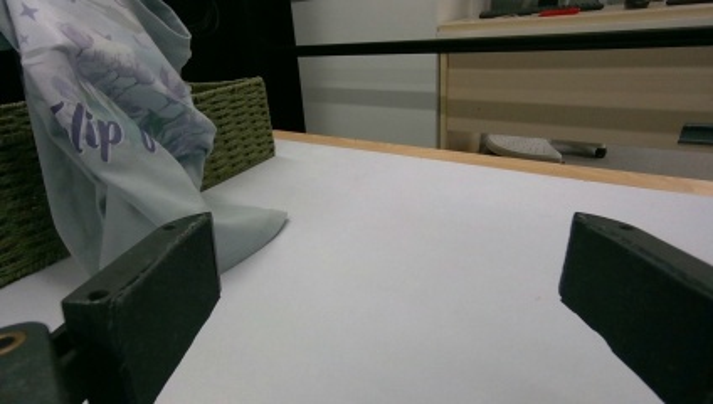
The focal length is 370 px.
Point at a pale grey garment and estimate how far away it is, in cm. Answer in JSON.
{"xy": [125, 133], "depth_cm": 28.6}
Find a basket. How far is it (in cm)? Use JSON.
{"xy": [231, 101], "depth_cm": 48.9}
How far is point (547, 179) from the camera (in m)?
0.414
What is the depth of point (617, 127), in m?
1.238
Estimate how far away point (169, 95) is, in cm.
33.5
